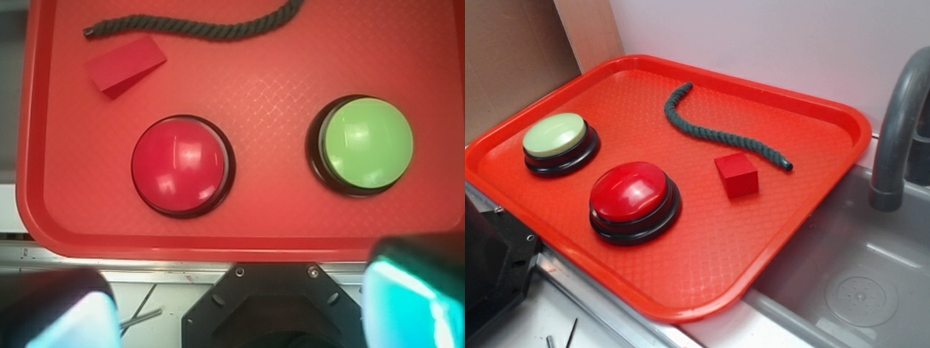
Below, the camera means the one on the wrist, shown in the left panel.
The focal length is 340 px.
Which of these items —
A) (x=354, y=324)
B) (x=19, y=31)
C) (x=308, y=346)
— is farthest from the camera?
(x=19, y=31)

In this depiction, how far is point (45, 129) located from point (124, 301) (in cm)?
16.6

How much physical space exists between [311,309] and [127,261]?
0.510ft

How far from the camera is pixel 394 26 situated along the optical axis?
0.30 metres

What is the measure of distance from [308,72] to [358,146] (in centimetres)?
8.5

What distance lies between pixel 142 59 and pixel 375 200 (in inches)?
9.42

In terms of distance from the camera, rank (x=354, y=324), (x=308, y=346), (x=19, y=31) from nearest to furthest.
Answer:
(x=308, y=346), (x=354, y=324), (x=19, y=31)

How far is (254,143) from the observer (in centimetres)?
29.7

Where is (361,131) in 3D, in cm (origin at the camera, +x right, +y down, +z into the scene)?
(10.1, -3.3, 26.2)

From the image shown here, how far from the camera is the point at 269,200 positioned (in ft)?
0.96

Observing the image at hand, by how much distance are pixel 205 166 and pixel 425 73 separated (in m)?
0.22

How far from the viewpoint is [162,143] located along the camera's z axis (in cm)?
27.0

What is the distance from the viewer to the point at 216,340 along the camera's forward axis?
0.24 metres

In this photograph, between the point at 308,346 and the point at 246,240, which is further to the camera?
the point at 246,240

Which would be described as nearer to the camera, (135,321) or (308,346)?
(308,346)

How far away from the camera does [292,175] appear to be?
295 mm

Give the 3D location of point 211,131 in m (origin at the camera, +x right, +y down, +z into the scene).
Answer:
(-0.017, -0.034, 0.276)

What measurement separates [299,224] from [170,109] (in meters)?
0.15

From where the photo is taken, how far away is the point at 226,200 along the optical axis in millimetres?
294

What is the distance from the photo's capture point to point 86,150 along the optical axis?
0.30 m

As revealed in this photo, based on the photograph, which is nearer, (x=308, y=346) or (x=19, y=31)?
(x=308, y=346)

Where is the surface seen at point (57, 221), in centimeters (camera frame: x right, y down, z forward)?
(-15.3, 4.1, 29.6)

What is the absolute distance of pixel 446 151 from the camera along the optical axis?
293 mm
